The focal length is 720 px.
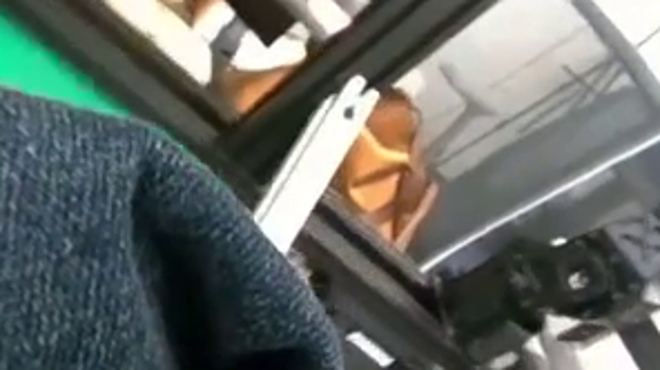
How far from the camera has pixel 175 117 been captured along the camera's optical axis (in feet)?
1.50

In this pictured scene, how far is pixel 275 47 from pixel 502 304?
0.34 meters

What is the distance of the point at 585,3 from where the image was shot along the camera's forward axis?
1268mm

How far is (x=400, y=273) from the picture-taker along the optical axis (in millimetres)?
571

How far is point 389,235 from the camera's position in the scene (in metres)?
1.23

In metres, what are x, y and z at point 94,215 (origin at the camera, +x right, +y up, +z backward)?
(-0.026, -0.003, -0.076)

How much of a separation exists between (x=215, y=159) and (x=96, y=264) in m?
0.40

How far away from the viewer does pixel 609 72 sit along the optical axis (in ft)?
4.19

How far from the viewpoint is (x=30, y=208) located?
7.3 cm

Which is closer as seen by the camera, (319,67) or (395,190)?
(319,67)

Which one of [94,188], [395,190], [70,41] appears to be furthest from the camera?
[395,190]

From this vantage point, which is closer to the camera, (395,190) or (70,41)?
(70,41)

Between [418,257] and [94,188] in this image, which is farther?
[418,257]

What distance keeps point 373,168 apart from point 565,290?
689 millimetres

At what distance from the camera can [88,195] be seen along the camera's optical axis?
7.6 centimetres

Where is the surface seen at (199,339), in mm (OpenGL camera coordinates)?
(-16, -19, -84)

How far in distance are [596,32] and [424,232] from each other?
1.363ft

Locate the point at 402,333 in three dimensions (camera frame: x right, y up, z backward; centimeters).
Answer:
(5.1, -10.9, -54.0)

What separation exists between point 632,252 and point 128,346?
501 millimetres

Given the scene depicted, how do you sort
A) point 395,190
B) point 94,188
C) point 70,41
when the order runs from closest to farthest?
point 94,188 → point 70,41 → point 395,190

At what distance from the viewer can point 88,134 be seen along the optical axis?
78 mm

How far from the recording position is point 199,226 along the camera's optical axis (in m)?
0.08
